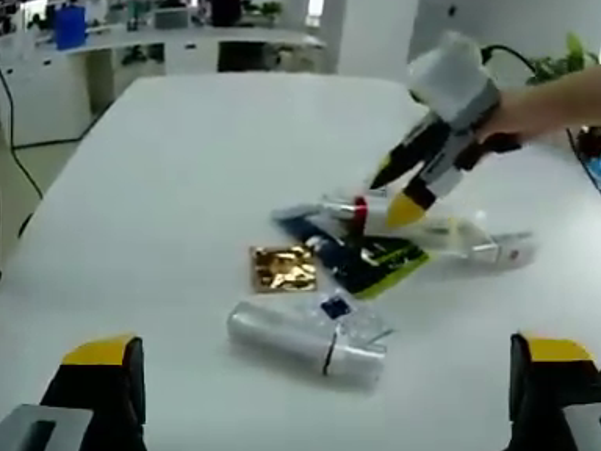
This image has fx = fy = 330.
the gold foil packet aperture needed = 6 centimetres.
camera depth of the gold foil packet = 32 centimetres.
